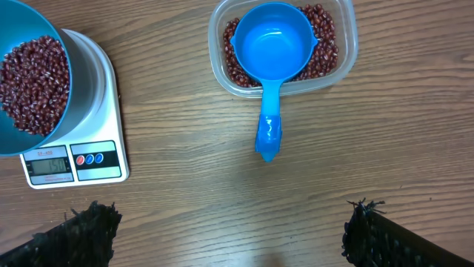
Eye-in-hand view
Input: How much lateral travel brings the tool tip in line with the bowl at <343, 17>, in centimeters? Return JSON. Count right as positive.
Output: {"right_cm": 12}
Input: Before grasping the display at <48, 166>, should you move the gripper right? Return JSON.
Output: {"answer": false}
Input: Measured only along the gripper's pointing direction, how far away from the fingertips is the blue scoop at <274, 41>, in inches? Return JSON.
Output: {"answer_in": 10}
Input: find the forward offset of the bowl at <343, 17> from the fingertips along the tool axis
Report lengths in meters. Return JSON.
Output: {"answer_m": 0.22}
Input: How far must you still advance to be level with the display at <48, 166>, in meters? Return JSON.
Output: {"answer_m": 0.22}
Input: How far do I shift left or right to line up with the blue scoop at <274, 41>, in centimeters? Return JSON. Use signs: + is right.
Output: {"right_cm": 5}
